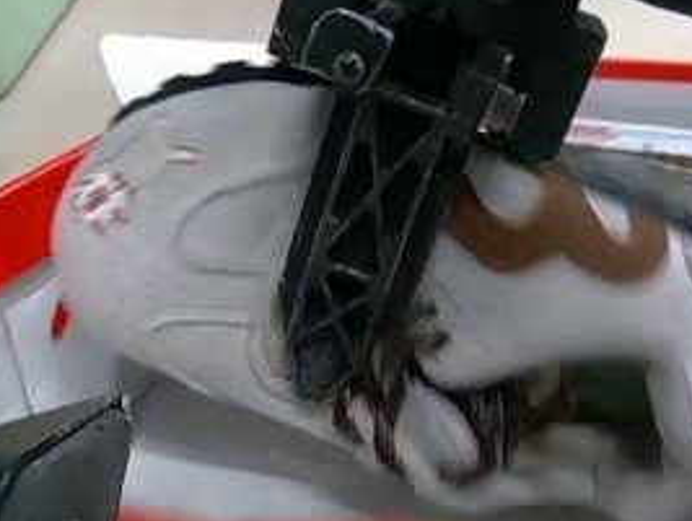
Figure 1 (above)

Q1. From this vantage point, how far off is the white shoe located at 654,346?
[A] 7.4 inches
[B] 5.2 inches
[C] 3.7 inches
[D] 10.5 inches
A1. [A] 7.4 inches

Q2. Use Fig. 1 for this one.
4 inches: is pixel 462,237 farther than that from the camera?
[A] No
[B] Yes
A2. [B] Yes

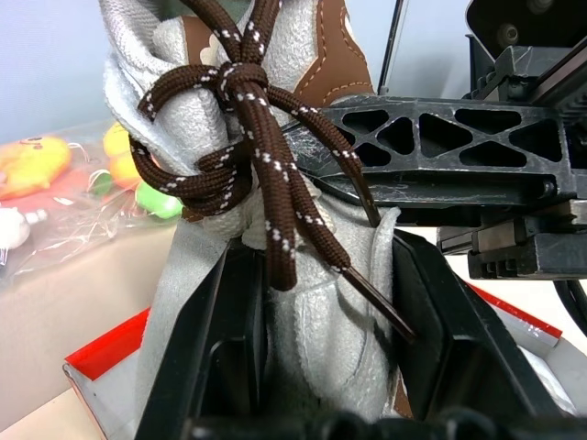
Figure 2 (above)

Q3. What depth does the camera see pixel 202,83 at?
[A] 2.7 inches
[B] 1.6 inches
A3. [A] 2.7 inches

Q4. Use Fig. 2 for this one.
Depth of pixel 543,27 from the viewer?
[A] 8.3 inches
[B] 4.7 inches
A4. [B] 4.7 inches

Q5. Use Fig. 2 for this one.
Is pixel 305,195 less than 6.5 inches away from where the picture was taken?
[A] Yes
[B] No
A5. [A] Yes

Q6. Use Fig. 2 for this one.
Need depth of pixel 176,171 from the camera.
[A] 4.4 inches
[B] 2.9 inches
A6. [B] 2.9 inches

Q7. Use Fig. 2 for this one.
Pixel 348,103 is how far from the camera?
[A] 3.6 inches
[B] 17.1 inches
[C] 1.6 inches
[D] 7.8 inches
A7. [A] 3.6 inches

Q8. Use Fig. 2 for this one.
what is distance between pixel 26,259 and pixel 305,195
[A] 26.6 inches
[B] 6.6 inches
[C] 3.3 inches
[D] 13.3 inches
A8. [D] 13.3 inches

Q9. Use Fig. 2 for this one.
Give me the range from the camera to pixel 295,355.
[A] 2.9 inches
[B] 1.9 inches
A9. [A] 2.9 inches

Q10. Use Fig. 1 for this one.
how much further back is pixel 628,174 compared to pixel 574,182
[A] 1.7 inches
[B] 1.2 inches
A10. [B] 1.2 inches

